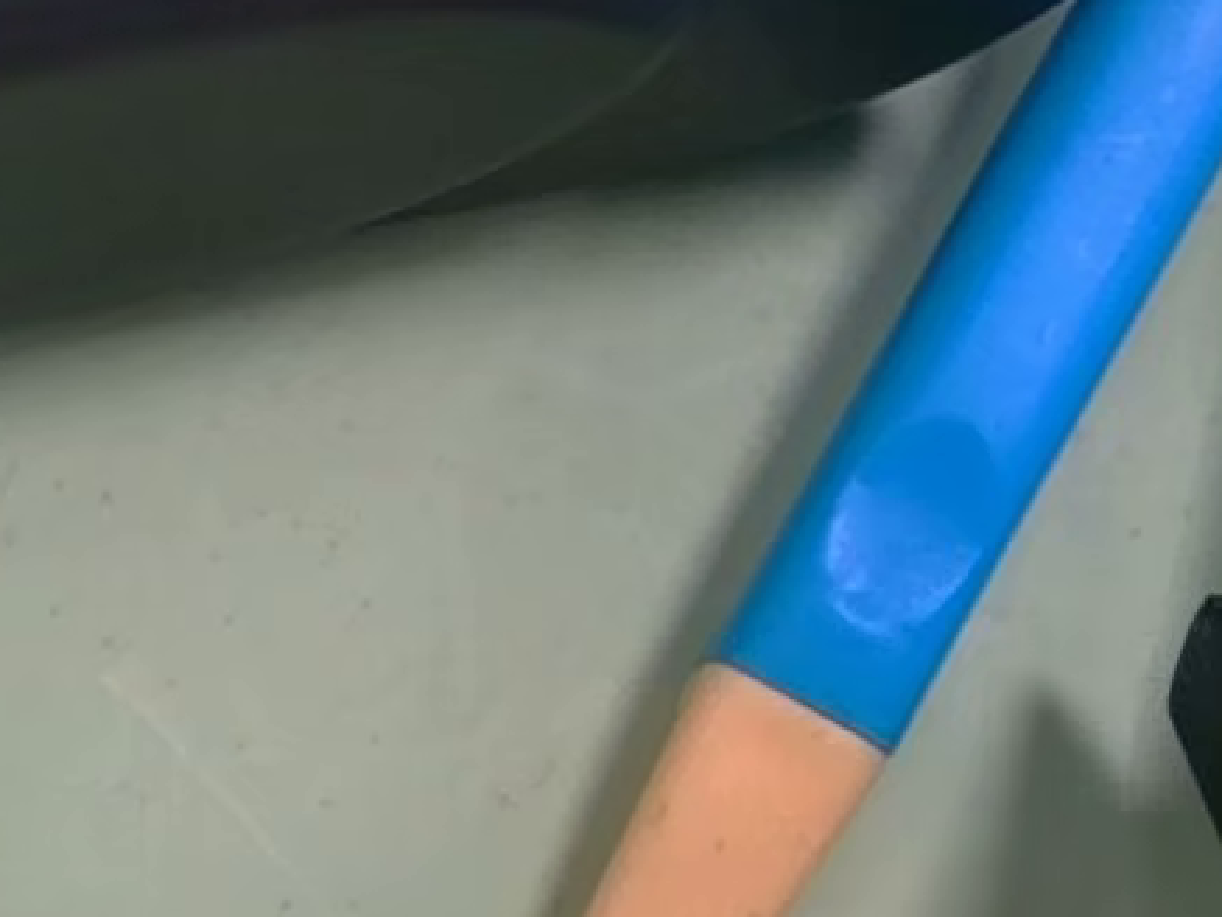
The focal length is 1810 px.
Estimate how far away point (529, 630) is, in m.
0.139
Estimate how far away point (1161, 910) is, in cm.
13.5
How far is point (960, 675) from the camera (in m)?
0.138
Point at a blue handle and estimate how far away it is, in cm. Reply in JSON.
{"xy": [1178, 34], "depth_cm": 12.7}
